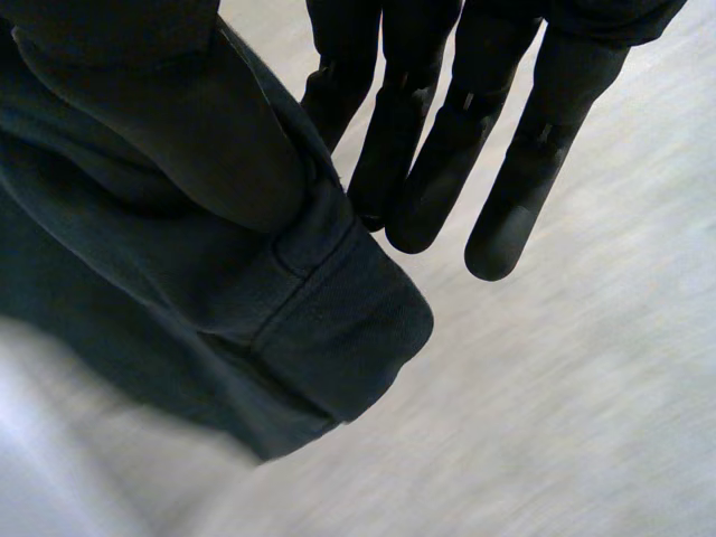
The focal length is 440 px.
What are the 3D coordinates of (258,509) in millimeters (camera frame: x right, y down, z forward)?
(-102, 262, 468)

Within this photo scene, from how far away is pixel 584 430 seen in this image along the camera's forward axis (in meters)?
0.46

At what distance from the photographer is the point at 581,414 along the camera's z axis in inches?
18.06

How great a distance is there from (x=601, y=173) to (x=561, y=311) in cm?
14.6

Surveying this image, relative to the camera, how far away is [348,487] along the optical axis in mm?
469

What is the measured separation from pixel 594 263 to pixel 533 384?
0.14 metres

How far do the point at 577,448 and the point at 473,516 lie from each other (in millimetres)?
132

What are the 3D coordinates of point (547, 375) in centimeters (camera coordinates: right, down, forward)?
(20.1, 11.5, 45.5)

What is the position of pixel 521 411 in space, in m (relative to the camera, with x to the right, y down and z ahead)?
(0.175, 0.153, 0.458)

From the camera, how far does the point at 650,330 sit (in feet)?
1.49

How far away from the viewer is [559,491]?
46.4cm

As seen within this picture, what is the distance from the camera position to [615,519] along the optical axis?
46.6 centimetres

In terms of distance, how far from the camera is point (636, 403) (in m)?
0.46

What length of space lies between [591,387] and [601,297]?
9.5 cm

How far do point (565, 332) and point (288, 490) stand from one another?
13.24 inches

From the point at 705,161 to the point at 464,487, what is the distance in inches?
16.80

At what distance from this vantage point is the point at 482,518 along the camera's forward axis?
46.6 cm

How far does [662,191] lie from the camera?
17.80 inches
